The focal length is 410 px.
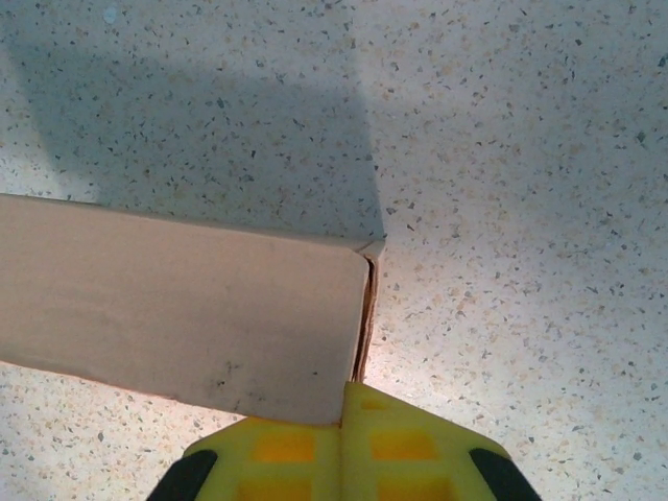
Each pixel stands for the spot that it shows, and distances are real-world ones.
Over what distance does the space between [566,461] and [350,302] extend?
172 mm

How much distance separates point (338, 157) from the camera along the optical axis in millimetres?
192

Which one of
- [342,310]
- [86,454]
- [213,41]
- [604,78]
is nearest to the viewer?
[342,310]

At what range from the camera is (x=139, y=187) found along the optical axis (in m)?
0.208

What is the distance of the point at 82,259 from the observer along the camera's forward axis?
0.319 ft

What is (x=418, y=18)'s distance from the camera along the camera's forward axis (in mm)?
181

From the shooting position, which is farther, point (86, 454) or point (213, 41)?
point (86, 454)

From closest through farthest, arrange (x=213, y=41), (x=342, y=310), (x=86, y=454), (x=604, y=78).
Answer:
(x=342, y=310) → (x=604, y=78) → (x=213, y=41) → (x=86, y=454)

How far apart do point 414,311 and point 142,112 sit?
6.58 inches

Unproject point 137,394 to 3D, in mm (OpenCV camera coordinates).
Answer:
(-107, 75, 220)

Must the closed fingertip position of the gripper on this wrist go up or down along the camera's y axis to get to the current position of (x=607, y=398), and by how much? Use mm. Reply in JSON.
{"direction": "down", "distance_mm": 31}

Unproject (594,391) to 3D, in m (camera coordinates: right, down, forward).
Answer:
(0.119, 0.063, 0.186)

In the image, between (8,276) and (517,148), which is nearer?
(8,276)

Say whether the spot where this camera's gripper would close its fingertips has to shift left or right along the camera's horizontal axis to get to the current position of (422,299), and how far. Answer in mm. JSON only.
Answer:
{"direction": "right", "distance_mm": 40}

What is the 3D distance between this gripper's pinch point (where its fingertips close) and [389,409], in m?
0.019

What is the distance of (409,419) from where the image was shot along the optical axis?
0.073 m

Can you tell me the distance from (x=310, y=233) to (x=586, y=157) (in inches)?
5.01

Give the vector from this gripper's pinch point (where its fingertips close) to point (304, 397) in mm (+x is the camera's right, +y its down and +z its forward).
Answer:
(-7, -7, -15)

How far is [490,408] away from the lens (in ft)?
0.635

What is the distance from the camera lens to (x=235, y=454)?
6.3 cm

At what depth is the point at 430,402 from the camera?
19.7 cm

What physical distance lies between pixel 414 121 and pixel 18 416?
27.1 centimetres

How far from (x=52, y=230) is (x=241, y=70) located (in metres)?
0.127

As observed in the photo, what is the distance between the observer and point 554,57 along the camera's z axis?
0.574 ft

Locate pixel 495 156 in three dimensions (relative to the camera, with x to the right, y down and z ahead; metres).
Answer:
(0.072, -0.044, 0.182)

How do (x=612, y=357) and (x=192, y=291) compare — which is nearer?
(x=192, y=291)

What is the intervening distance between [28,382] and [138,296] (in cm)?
19.7
